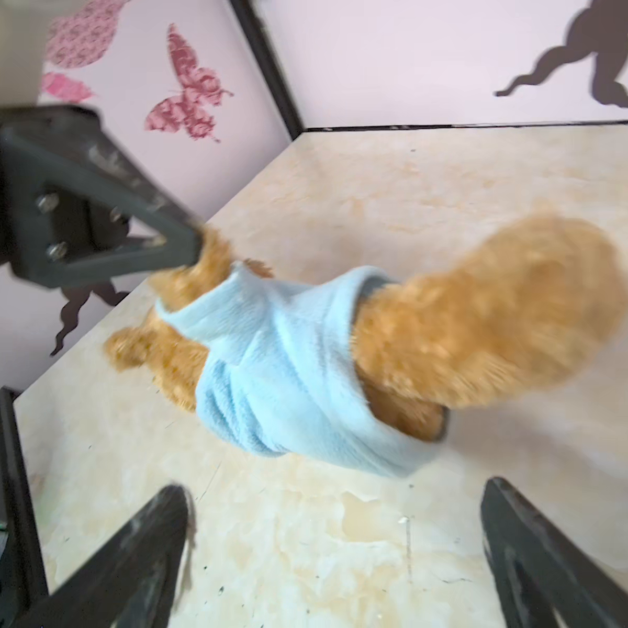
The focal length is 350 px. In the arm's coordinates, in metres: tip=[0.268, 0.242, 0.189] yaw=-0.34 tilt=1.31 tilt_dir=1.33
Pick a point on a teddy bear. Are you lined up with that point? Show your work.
Teddy bear: pixel (332, 371)
Going straight down, the gripper lands at: (442, 609)
Offset right in the picture ≈ -0.010 m
Offset up in the picture ≈ 0.060 m
Picture right, in the arm's axes = (cos(yaw), sin(yaw)) = (cos(-0.34), sin(-0.34)) = (0.943, -0.333)
Picture up, in the arm's axes = (-sin(yaw), cos(yaw)) = (0.333, 0.943)
Move = offset right · picture right + offset up · picture up = -0.010 · (0.943, -0.333) + 0.060 · (0.333, 0.943) = (0.011, 0.060) m
Goal = tip + move = (0.268, 0.242) + (0.011, 0.060) = (0.279, 0.302) m
Length of the move = √(0.011² + 0.060²) = 0.061 m
Lined up (within 0.02 m)? 0.061 ≥ 0.02, so no
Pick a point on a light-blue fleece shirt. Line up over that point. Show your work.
Light-blue fleece shirt: pixel (279, 387)
Going straight down, the gripper lands at: (442, 609)
Offset right in the picture ≈ -0.039 m
Offset up in the picture ≈ 0.063 m
Picture right, in the arm's axes = (cos(yaw), sin(yaw)) = (cos(-0.34), sin(-0.34)) = (0.943, -0.333)
Picture up, in the arm's axes = (-sin(yaw), cos(yaw)) = (0.333, 0.943)
Move = offset right · picture right + offset up · picture up = -0.039 · (0.943, -0.333) + 0.063 · (0.333, 0.943) = (-0.016, 0.072) m
Goal = tip + move = (0.268, 0.242) + (-0.016, 0.072) = (0.252, 0.314) m
Length of the move = √((-0.016)² + 0.072²) = 0.074 m
Lined up before the move (within 0.02 m)? 0.074 ≥ 0.02, so no
